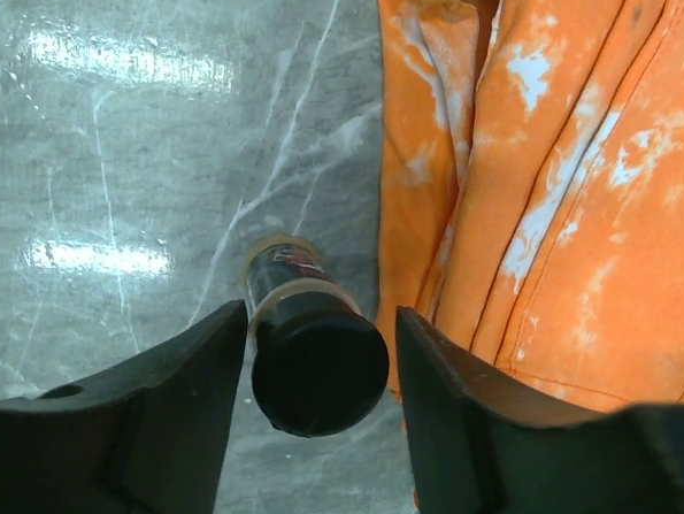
From where the picture was taken, the spot at (233, 163) is about 20.8 cm away.
The estimated distance from the spot at (421, 373) to the spot at (100, 101) is 17.4 cm.
The spot at (100, 101) sits 18.9 cm from the camera.
Ranking the spot at (412, 221) and the spot at (86, 473) by depth, the farther comes out as the spot at (412, 221).
The depth of the spot at (422, 370) is 10.4 cm.
Of the spot at (421, 373) and the spot at (591, 278), the more distant from the viewpoint is the spot at (591, 278).
